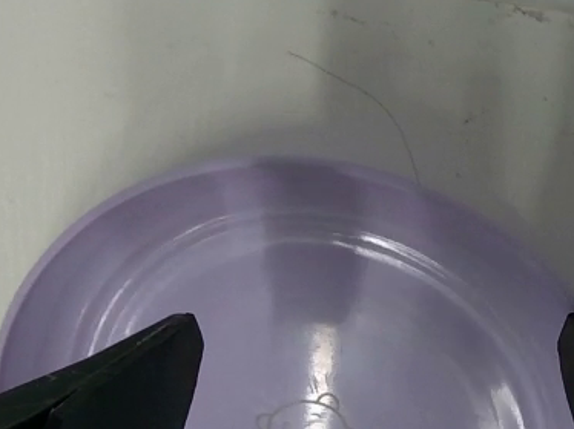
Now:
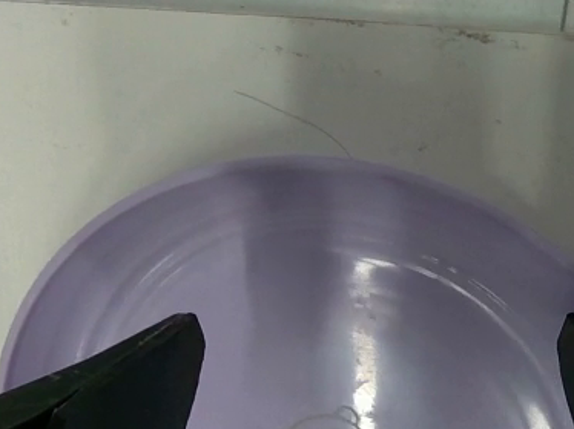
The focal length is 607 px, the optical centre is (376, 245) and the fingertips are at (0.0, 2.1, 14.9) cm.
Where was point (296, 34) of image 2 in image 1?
[354, 0]
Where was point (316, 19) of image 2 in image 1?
out of view
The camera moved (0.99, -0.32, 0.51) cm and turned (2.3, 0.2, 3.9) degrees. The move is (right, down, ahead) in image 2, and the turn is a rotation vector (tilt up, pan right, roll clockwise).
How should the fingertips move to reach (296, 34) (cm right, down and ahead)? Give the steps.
In image 1: (354, 0)
Lens distortion: small
With the camera's turn undone = (354, 0) rotated by (-2.3, -0.2, -3.9) degrees = (337, 30)
Parallax in x = 337 - 296 = 41 px
Pixels from centre = 337 - 376 = -39 px
Depth = (focal length * move right - pixels from centre * move ahead) / parallax = (607 * 0.99 - (-39) * 0.51) / 41 = (600.93 - (-19.89)) / 41 = 620.82 / 41 = 15.1 cm
Right of the camera = (x - centre x) * depth / focal length = (296 - 376) * 15.1 / 607 = -2.0 cm
Down from the camera = (y - centre y) * depth / focal length = (34 - 245) * 15.1 / 607 = -5.2 cm
From the fingertips = (right, down, depth) - fingertips = (-2.0, -5.2, 15.1) - (0.0, 2.1, 14.9) = (-2.0, -7.3, 0.2) cm
Would closing now pinch that exact spot? no
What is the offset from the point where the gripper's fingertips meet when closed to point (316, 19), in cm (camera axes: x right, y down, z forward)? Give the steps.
In image 1: out of view, so can't triangulate
Depth ~ 15.7 cm
Right of the camera = (x - centre x) * depth / focal length = (316 - 376) * 15.7 / 607 = -1.6 cm
Down from the camera = (y - centre y) * depth / focal length = (19 - 245) * 15.7 / 607 = -5.8 cm
From the fingertips = (right, down, depth) - fingertips = (-1.6, -5.8, 15.7) - (0.0, 2.1, 14.9) = (-1.6, -7.9, 0.8) cm
Would closing now pinch that exact spot? no
